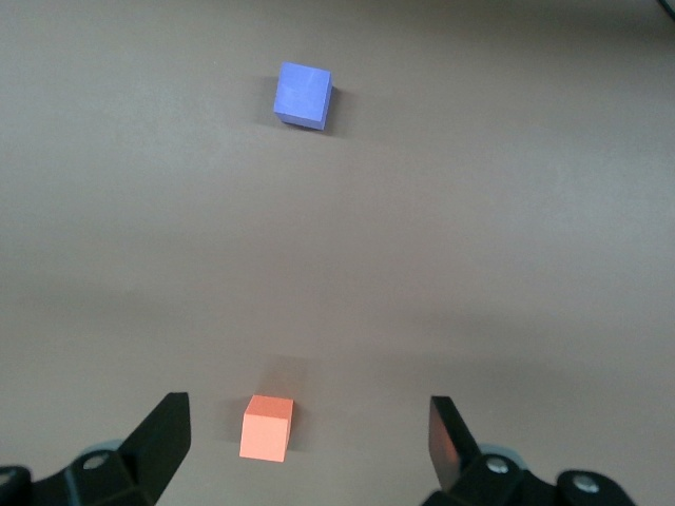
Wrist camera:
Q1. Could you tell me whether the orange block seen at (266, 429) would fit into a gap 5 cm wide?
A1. no

